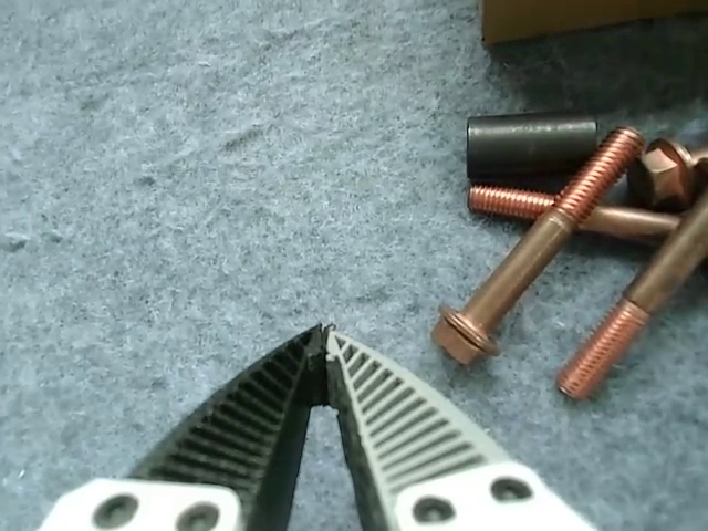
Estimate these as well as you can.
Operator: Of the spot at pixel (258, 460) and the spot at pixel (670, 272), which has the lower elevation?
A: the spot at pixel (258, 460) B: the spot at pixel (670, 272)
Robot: B
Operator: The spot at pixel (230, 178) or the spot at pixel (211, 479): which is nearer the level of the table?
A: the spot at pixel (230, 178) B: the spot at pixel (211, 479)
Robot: A
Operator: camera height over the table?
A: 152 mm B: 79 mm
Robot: A
